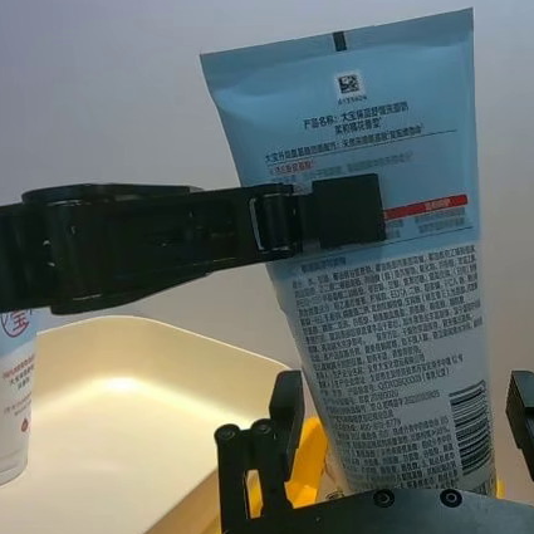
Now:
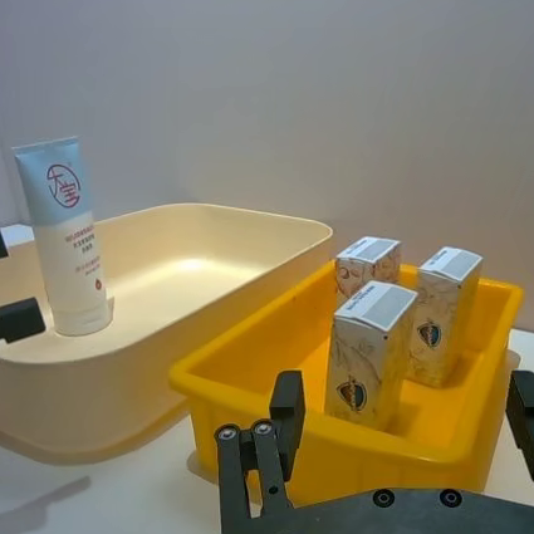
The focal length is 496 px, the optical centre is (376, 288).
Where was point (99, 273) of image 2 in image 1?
[29, 410]
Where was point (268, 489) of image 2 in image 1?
on the gripper
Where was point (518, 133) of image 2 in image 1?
[501, 322]
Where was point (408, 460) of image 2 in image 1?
out of view
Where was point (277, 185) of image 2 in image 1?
[242, 317]
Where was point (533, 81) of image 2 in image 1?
[522, 279]
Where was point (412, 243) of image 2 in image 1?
hidden
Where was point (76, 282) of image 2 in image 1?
[1, 424]
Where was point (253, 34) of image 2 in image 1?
hidden
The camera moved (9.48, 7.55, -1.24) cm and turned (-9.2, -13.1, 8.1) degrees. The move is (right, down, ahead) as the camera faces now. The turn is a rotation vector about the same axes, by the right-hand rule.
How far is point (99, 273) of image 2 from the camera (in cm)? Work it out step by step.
In image 1: (29, 410)
Lens distortion: too large to triangulate
Depth by eye ~ 46.7 cm
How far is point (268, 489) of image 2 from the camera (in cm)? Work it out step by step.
In image 1: it moves with the camera, so can't triangulate
Depth by eye ~ 13.2 cm
